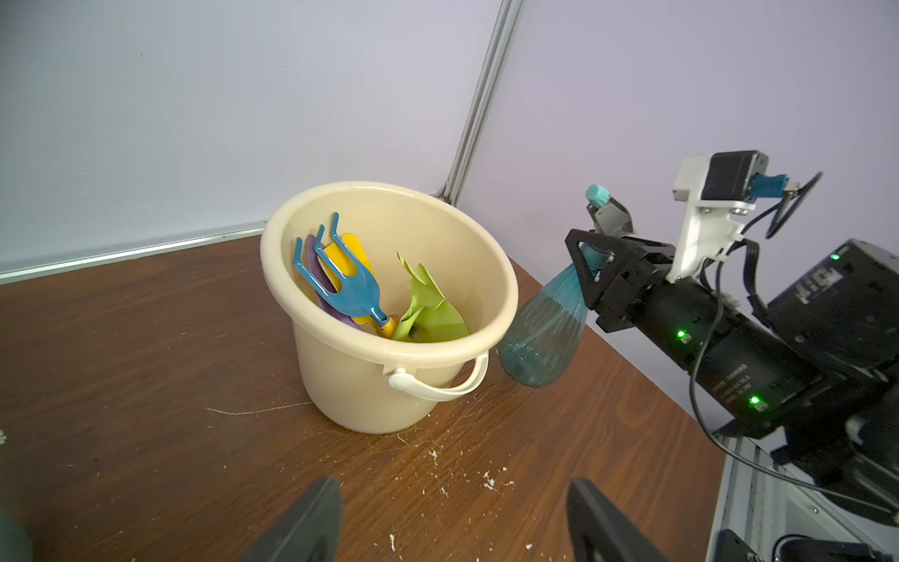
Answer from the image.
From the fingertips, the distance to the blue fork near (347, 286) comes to 25.0 centimeters.
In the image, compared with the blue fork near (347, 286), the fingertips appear lower.
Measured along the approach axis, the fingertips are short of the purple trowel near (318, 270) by 22.1 centimeters.
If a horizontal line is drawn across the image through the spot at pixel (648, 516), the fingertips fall above it.
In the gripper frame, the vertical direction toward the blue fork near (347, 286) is down.
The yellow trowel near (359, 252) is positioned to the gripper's left.
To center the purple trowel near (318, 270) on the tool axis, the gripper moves 12.6 centimeters to the left and 2.4 centimeters down.
